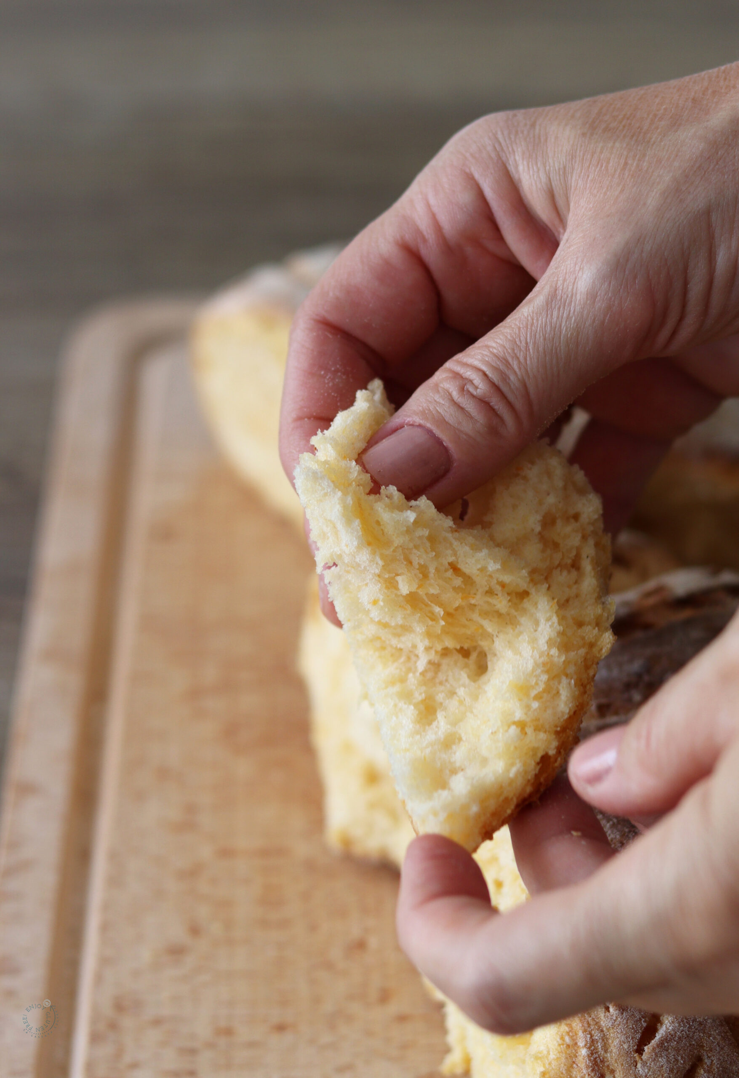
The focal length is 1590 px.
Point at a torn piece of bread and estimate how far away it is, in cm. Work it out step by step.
Location: (463, 621)
Edges: (376, 382), (515, 809)
Size in the image = sqrt((515 - 376)^2 + (809 - 382)^2) = 449 px
True size ≈ 8.4 cm
Depth = focal length * true size / size in the image = 1590 * 8.4 / 449 = 29.7 cm
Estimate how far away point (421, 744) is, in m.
0.293
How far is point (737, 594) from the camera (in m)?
0.361
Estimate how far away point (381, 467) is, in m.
0.293
